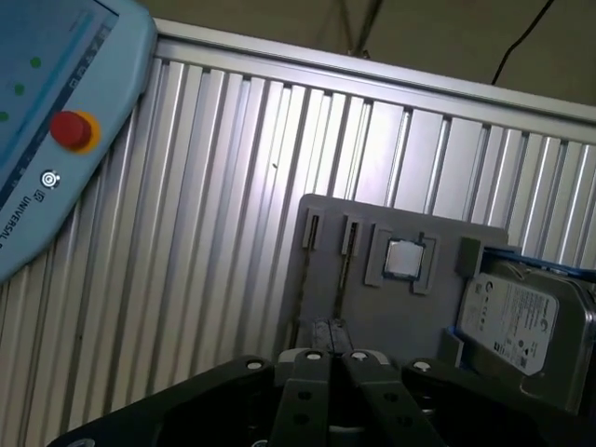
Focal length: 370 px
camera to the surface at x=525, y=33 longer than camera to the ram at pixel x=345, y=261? Yes.
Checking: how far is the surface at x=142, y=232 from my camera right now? 0.359 m.
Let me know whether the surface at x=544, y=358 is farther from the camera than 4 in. Yes.
